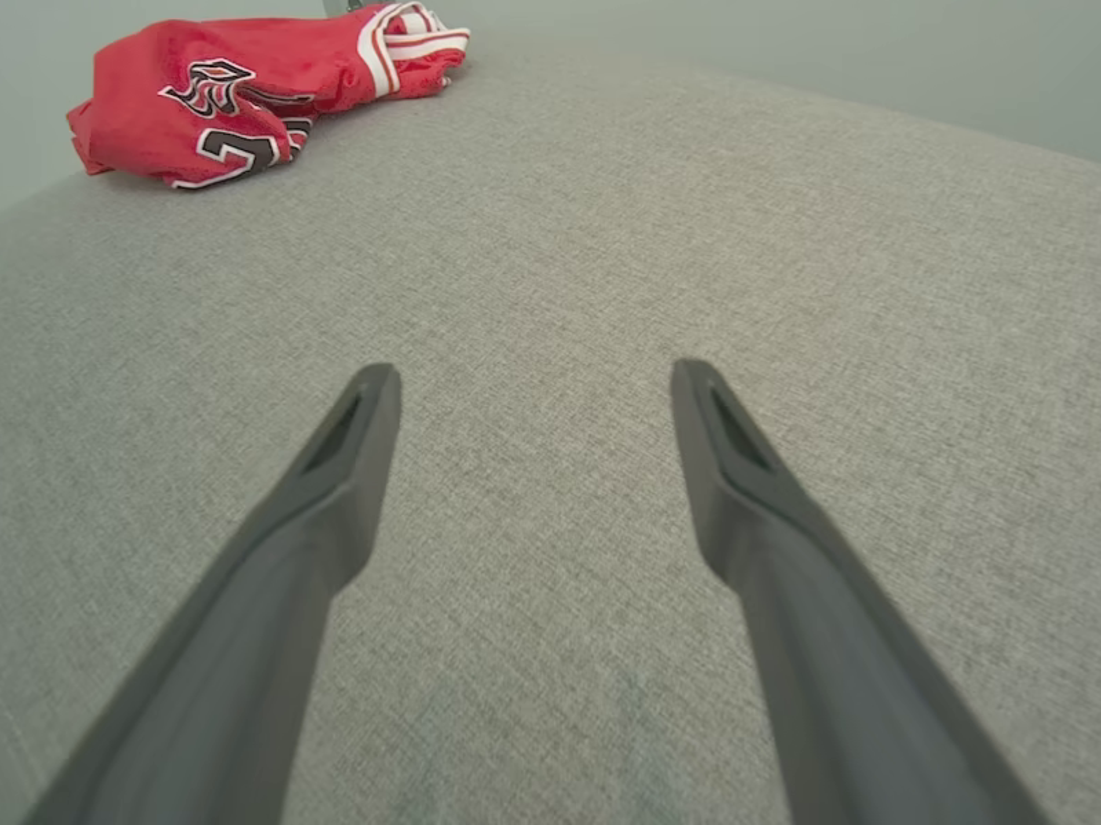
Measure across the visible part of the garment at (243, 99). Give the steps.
True span ≈ 23.1 cm
Edge pixels: (67, 113), (446, 83)
Apparent span = √((446 - 67)² + (113 - 83)²) = 380 px
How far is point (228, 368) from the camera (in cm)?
26.8
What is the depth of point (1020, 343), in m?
0.229
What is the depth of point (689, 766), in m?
0.155
